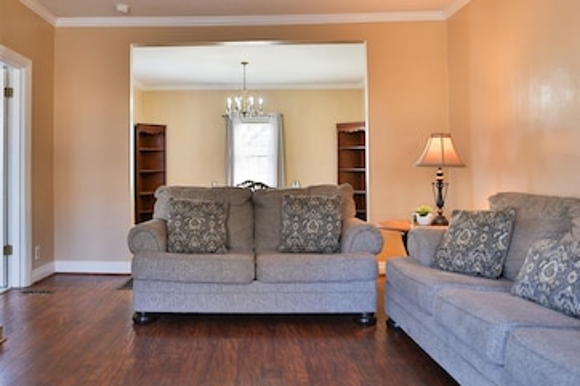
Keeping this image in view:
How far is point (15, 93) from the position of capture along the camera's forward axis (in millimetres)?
4147

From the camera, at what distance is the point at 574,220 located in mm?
2647

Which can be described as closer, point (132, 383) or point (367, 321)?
point (132, 383)

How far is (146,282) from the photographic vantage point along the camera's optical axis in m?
3.36

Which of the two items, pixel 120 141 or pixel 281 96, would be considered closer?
pixel 120 141

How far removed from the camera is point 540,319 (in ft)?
6.73

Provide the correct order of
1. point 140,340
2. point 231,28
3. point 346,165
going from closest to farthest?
point 140,340 < point 231,28 < point 346,165

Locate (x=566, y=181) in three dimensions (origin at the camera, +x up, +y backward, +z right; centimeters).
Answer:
(8, -320, 171)

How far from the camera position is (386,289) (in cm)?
342

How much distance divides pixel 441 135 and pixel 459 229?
4.37ft

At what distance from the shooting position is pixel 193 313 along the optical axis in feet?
11.4

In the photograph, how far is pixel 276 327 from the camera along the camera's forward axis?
3.40 meters

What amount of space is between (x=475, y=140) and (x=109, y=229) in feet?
11.8

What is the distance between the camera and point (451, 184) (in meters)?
4.82

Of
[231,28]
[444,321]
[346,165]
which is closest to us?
[444,321]

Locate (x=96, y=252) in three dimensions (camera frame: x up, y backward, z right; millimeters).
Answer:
(-604, -4842, -1989)

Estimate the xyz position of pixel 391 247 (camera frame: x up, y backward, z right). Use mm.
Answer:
(-560, -5191, 1037)

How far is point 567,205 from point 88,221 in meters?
4.11

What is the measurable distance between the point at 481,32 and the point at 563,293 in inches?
107

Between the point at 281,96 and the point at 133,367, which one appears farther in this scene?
the point at 281,96

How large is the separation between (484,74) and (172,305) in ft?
10.3

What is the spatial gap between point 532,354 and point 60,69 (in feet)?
15.5

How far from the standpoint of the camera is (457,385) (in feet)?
8.18
